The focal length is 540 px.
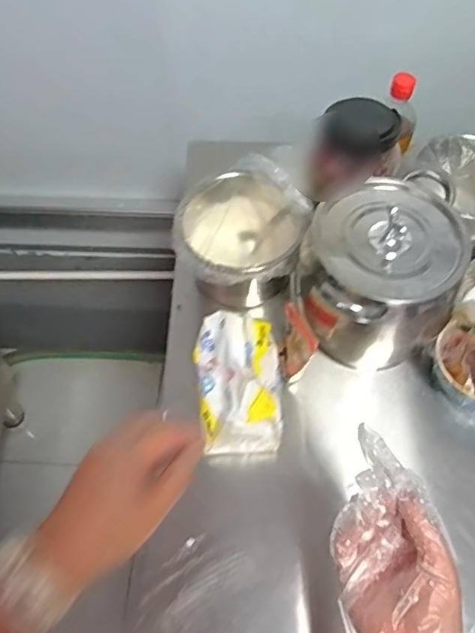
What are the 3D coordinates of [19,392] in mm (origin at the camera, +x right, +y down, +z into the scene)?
(-573, 197, 1468)

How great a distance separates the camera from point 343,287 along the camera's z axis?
580mm

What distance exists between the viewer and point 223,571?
573 millimetres

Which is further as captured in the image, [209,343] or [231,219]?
[231,219]

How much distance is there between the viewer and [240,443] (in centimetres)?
61.0

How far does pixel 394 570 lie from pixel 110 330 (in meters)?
1.10

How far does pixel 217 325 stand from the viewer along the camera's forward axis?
2.131 feet

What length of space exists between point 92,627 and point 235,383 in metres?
1.09

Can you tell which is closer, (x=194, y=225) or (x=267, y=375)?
(x=267, y=375)

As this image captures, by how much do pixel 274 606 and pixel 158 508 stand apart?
0.818 ft

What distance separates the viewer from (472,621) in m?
0.58

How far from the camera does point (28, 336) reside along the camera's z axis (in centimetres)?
140.2

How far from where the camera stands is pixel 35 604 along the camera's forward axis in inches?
13.13

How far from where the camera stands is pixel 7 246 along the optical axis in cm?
139.8

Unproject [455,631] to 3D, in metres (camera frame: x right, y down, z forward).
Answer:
(0.138, 0.198, 0.354)

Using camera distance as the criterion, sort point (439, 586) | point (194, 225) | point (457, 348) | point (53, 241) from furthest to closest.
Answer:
1. point (53, 241)
2. point (194, 225)
3. point (457, 348)
4. point (439, 586)

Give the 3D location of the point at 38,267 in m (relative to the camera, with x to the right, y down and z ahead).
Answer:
(-0.515, -0.130, 1.423)

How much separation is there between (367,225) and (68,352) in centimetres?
106.4

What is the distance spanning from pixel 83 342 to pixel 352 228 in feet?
3.29

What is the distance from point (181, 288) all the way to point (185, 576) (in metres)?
0.34

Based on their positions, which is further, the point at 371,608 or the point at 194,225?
the point at 194,225

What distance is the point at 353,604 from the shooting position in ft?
1.27

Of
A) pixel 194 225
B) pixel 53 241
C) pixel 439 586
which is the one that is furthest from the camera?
pixel 53 241
